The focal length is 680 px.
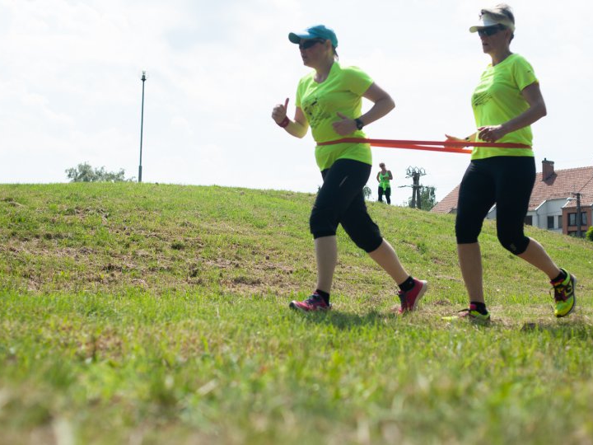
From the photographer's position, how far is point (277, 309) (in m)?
5.14

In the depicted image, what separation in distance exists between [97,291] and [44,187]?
8936mm

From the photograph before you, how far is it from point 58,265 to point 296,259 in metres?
4.00

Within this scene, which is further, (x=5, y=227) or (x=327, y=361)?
(x=5, y=227)

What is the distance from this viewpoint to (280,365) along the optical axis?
2.53m

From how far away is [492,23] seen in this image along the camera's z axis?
17.0ft

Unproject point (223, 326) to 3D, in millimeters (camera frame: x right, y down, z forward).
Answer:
(-389, 557, 3637)

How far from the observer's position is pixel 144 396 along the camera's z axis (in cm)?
191

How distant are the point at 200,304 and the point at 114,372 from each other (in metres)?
3.08

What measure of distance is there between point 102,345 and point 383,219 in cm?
1643

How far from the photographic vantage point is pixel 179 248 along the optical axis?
10.6 metres

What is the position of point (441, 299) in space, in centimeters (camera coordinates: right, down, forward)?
(167, 89, 778)

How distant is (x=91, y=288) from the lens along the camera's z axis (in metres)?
7.70

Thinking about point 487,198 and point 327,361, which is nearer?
point 327,361

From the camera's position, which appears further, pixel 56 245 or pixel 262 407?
pixel 56 245

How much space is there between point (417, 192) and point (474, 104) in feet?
203

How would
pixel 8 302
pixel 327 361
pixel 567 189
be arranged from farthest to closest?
1. pixel 567 189
2. pixel 8 302
3. pixel 327 361

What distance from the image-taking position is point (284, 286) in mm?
9183

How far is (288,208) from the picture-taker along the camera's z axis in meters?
17.1

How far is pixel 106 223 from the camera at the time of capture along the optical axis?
1133 cm

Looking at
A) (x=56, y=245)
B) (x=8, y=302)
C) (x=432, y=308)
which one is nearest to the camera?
(x=8, y=302)

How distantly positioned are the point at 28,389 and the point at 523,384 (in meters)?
1.60

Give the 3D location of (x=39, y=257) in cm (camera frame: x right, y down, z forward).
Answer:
(-326, 45, 874)
